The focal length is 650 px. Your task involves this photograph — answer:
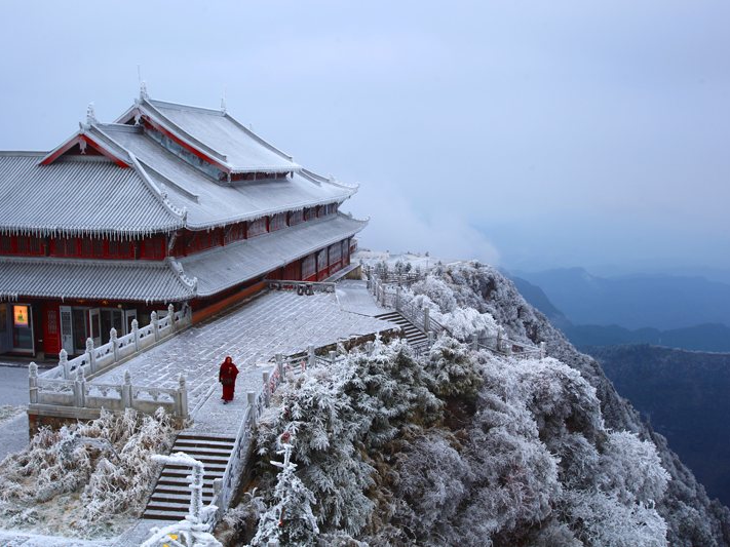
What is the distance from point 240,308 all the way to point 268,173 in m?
12.7

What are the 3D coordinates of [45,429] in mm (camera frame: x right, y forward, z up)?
(-7652, 15796, -3742)

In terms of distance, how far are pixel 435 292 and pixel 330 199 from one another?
10194 mm

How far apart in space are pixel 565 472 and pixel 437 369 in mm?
6075

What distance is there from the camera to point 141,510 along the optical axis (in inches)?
524

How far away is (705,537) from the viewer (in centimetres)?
3581

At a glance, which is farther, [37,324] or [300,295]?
[300,295]

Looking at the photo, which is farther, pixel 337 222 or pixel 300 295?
pixel 337 222

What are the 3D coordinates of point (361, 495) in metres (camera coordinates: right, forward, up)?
(-0.07, 14.60, -4.95)

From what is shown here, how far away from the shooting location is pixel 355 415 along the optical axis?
54.0 feet

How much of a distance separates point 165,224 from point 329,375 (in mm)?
9247

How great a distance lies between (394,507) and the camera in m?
15.4

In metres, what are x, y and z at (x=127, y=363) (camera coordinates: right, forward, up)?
(-7.30, 20.25, -2.78)

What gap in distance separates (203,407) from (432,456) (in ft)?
19.8

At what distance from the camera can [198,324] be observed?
25.6 meters

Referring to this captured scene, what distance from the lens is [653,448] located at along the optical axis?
26668mm

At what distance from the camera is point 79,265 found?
25072 mm

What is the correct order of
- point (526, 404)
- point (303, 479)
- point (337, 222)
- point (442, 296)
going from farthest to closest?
point (337, 222), point (442, 296), point (526, 404), point (303, 479)

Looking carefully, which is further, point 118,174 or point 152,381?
point 118,174

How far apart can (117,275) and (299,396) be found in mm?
12124

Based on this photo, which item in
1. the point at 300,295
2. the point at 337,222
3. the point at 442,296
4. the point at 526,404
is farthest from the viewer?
the point at 337,222

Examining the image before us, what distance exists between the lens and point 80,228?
24.0m

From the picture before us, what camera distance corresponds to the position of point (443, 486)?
53.4 feet
